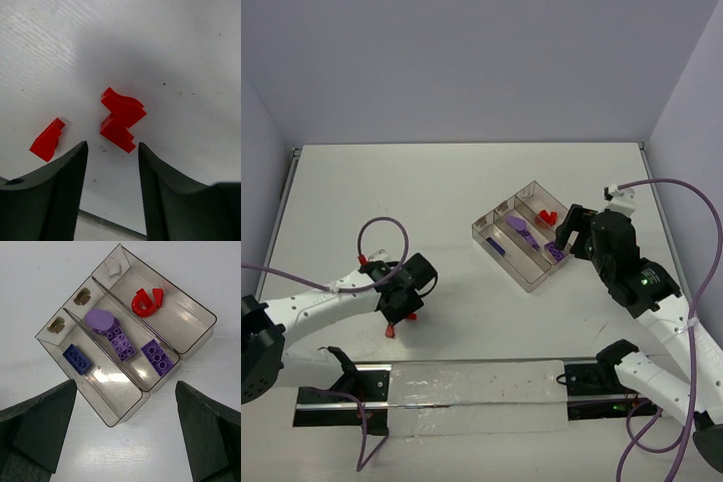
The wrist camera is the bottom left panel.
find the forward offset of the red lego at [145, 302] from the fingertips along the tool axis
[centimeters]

About 23.7 cm, forward only.

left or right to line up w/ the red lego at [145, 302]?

Easy: right.

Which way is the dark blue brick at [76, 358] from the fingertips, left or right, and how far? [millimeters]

I'd say 109 mm left.

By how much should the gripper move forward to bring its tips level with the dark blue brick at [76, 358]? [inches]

7.0 in from the fingertips.

